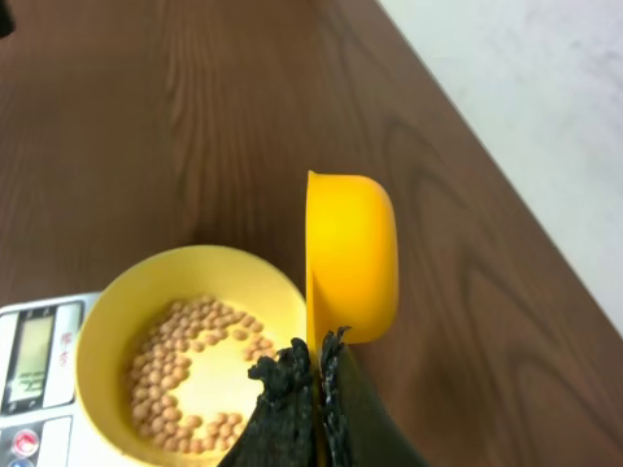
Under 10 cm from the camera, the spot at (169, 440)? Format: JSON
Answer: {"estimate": false}
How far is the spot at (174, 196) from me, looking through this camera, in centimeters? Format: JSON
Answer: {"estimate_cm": 37.6}
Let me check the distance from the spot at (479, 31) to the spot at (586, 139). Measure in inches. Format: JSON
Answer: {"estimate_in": 7.8}
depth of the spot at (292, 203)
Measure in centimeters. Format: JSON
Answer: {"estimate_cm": 39.7}
